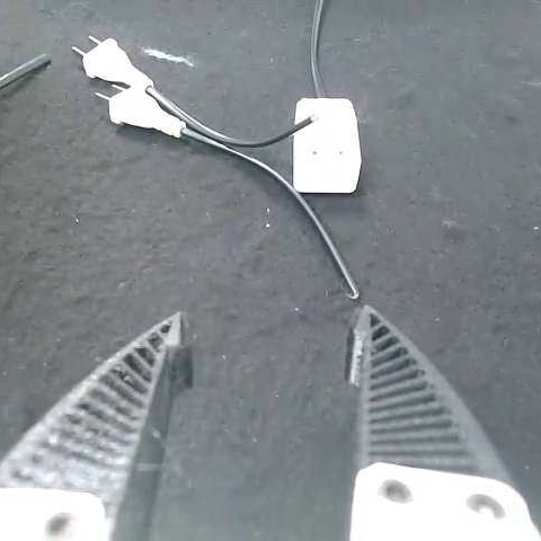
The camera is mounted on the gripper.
Does the plug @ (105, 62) lie within pixel columns width / 2 to width?

no

Suppose the plug is to be moved into the white socket block @ (326, 149)'s column of the photo. Is the needed shift toward the right?

yes

In top-left-origin pixel coordinates, would checking whether the y of the white socket block @ (326, 149) is below the y of the plug numerically return true?

no

